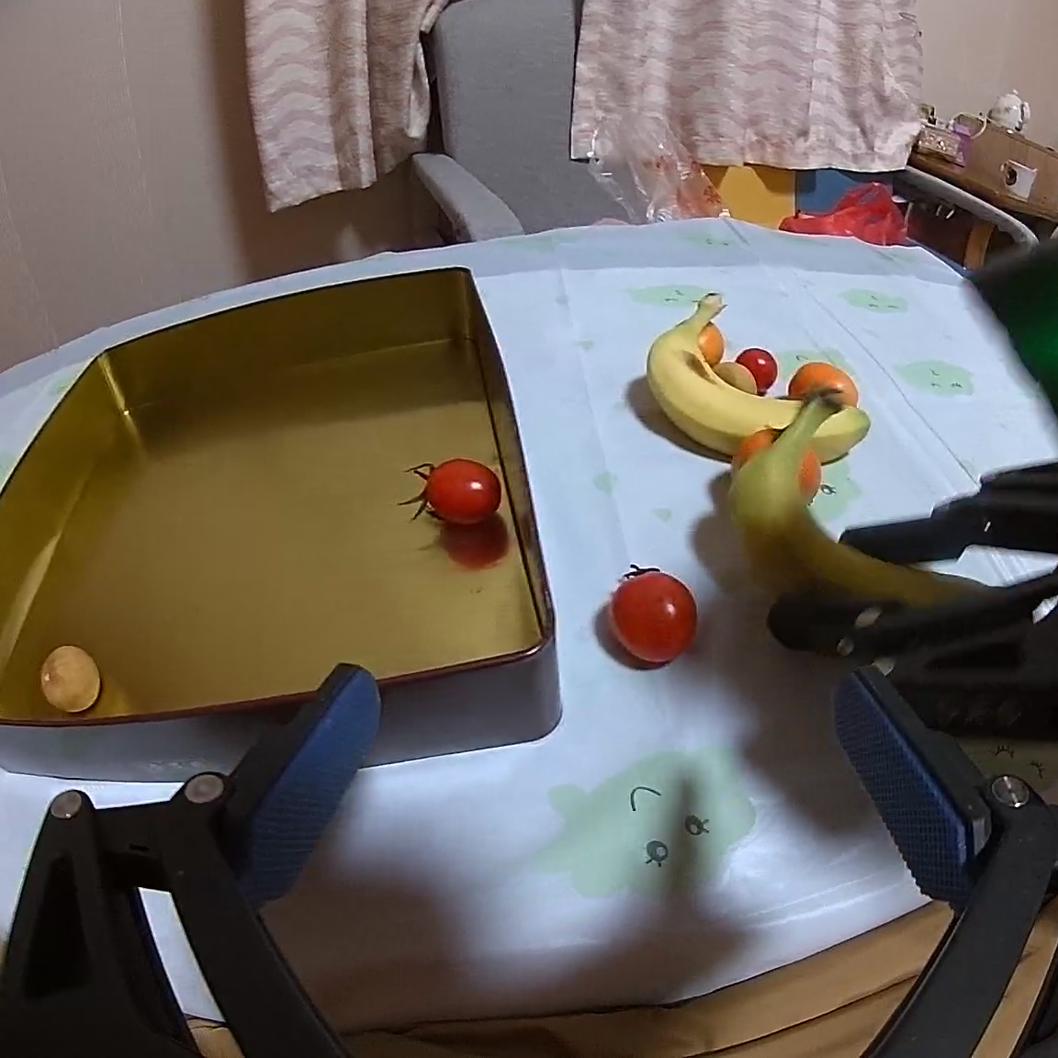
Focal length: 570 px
the small pale fruit at (x=729, y=371) z-depth - 0.29 metres
the tomato at (x=653, y=612) span across - 0.03 metres
spatial distance the gold tin at (x=204, y=521) to the small pale fruit at (x=729, y=371) - 0.28 metres
depth to the tomato at (x=653, y=612) - 0.18 metres
the gold tin at (x=204, y=521) distance to camera - 0.23 metres
